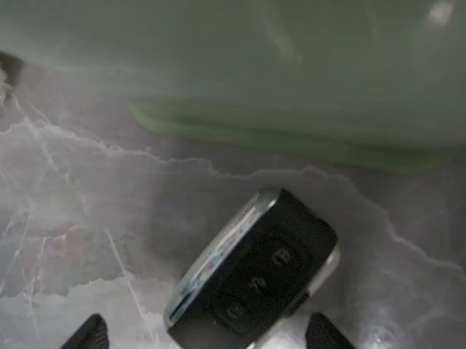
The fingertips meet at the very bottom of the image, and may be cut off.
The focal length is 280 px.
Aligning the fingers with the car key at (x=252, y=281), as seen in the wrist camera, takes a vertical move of 2 cm up.
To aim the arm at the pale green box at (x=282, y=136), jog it 3 cm right and 5 cm up.
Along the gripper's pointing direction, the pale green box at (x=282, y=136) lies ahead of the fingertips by 3 cm.
